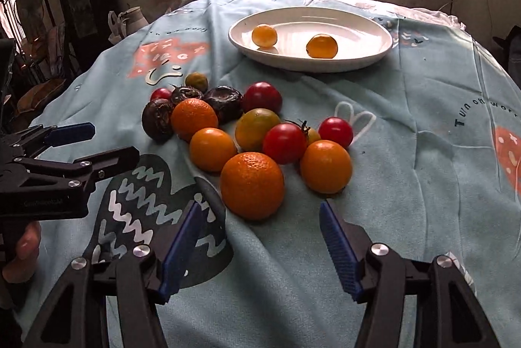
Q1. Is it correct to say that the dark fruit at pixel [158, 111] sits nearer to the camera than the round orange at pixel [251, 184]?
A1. No

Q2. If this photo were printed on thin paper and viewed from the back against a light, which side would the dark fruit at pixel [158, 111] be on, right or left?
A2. Right

